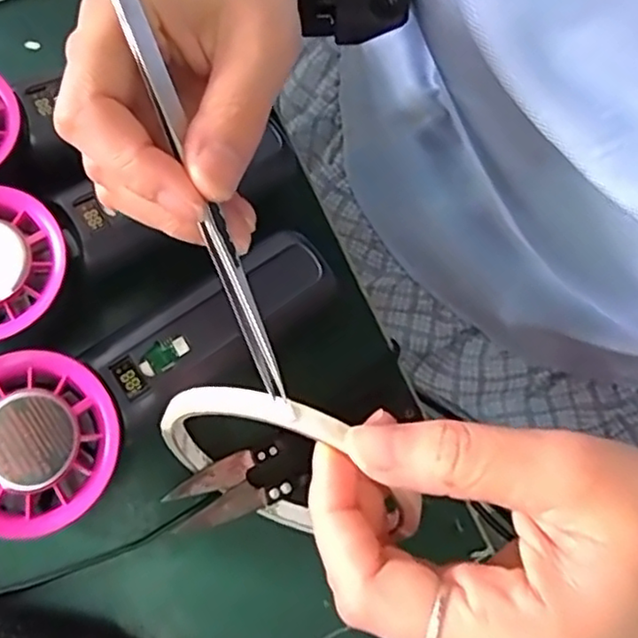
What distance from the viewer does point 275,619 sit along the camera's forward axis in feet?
0.872

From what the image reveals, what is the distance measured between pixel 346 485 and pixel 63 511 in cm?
9.0

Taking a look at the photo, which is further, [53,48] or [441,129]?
[441,129]

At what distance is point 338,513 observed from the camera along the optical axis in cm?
18.5

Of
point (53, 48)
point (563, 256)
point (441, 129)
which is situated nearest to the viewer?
point (563, 256)

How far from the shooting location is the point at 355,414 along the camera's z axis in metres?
0.279

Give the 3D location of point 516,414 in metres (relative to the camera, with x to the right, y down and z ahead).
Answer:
(0.104, 0.049, 0.403)

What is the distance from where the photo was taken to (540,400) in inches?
15.58

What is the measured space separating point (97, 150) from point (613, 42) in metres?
0.149

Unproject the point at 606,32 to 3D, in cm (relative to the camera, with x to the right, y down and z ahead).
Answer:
(8.0, -8.3, 19.7)

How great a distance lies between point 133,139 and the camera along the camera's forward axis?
160 mm

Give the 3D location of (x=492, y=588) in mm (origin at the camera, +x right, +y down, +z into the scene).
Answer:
(38, 61, 176)

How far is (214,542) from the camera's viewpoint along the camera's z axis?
0.864 ft

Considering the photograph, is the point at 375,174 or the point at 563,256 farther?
the point at 375,174

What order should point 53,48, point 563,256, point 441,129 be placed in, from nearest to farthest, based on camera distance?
1. point 563,256
2. point 53,48
3. point 441,129

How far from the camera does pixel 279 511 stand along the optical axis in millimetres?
261

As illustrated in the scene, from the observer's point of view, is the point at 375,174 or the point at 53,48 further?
the point at 375,174

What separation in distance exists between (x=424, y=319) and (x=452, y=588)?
0.693 ft

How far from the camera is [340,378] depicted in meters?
0.287

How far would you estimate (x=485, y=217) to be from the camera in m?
0.343

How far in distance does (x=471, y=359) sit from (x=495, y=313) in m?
0.040

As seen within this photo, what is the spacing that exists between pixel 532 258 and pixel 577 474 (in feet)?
0.577

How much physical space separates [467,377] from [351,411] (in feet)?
0.396
